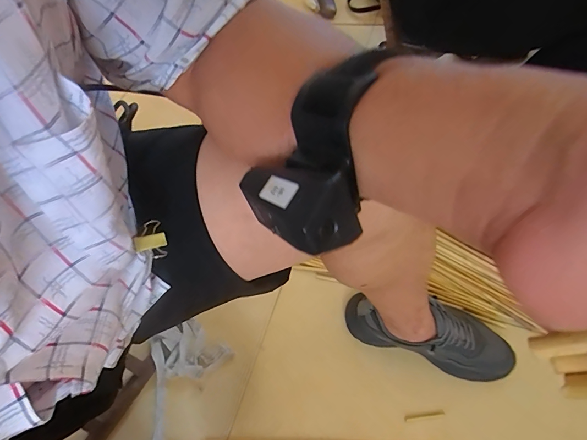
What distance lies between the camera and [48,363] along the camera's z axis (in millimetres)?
245

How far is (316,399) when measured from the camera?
2.005 feet

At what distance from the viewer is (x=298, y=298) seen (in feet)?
2.281

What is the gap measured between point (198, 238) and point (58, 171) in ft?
0.593

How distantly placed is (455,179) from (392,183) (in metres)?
0.030

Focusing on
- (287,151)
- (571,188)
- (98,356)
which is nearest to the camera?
(571,188)

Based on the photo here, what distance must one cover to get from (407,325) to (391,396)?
0.574 feet

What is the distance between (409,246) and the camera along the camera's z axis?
13.36 inches

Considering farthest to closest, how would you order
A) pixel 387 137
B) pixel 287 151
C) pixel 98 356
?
1. pixel 98 356
2. pixel 287 151
3. pixel 387 137

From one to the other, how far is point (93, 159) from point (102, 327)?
0.144 m

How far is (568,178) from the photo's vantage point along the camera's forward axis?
10.4 centimetres

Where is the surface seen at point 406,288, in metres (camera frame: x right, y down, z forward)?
(0.139, 0.084, 0.432)

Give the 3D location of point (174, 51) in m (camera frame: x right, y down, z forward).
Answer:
(-0.075, -0.107, 0.228)

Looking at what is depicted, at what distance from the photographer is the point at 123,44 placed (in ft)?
0.743

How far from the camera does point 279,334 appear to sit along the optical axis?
66.7 cm

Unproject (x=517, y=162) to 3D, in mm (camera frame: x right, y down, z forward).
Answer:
(75, -19, 115)

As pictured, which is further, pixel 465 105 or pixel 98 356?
pixel 98 356

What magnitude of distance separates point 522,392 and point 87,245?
69.4 cm

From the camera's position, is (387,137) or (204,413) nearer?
(387,137)

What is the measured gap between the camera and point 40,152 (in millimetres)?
188

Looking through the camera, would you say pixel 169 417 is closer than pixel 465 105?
No

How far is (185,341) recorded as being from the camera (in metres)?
0.643

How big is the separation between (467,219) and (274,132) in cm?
11.3
